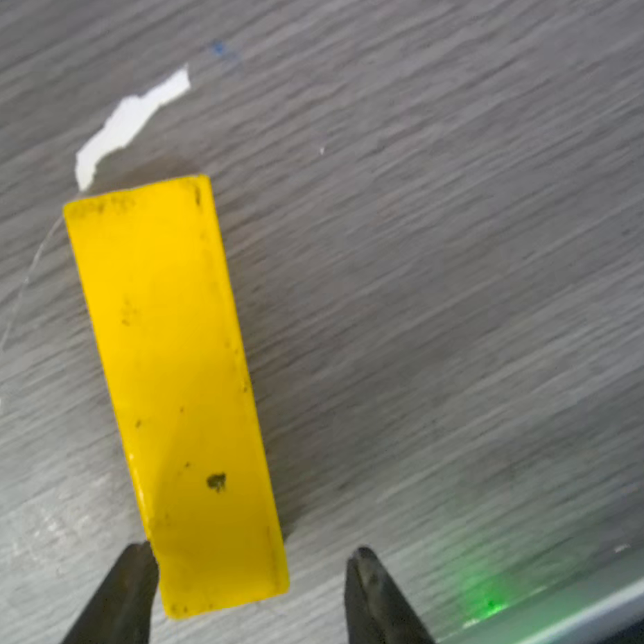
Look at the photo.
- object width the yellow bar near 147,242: 1 inch
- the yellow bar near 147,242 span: 3 inches
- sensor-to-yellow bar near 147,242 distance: 4 inches
